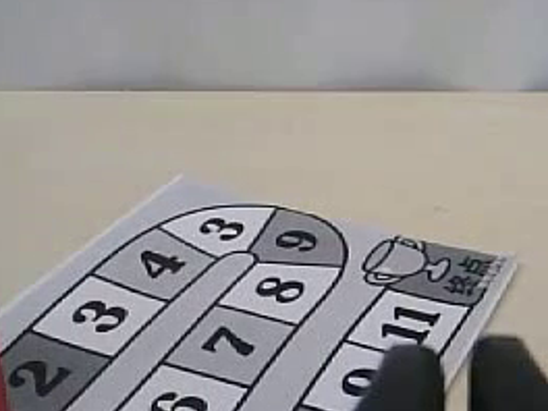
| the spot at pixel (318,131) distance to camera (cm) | 65.7 |
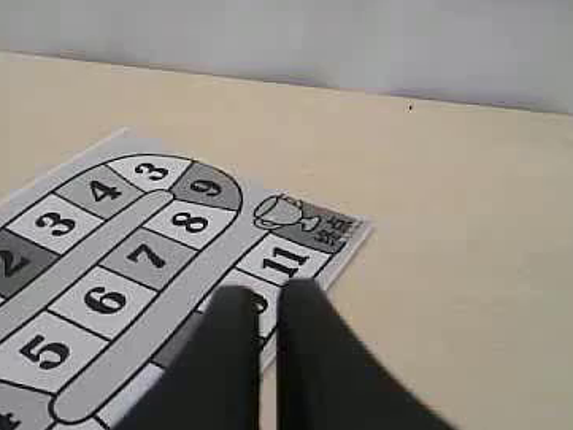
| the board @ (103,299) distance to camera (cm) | 43.1 |
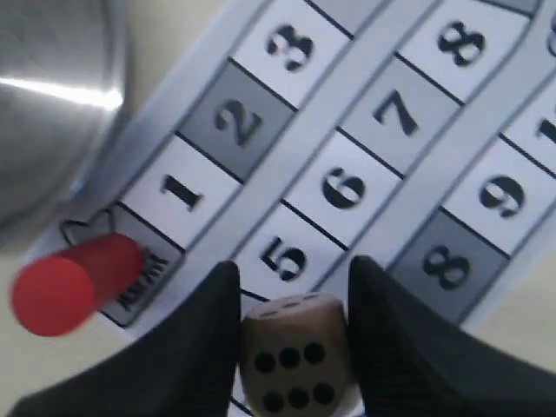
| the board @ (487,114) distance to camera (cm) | 21.6 |
